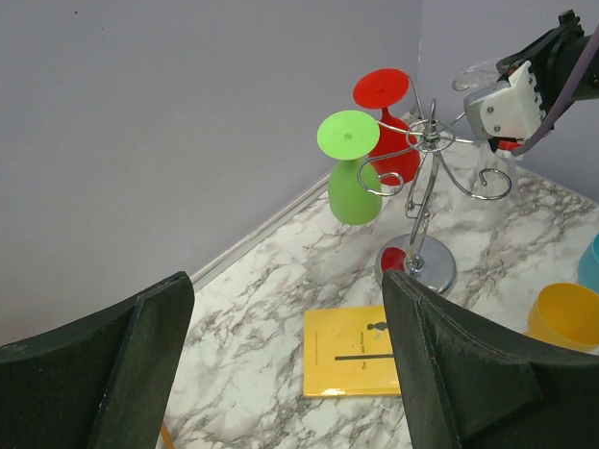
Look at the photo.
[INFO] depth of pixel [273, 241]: 80.4 centimetres
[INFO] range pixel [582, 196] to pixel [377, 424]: 59.7 centimetres
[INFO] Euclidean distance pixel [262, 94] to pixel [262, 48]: 7.7 centimetres
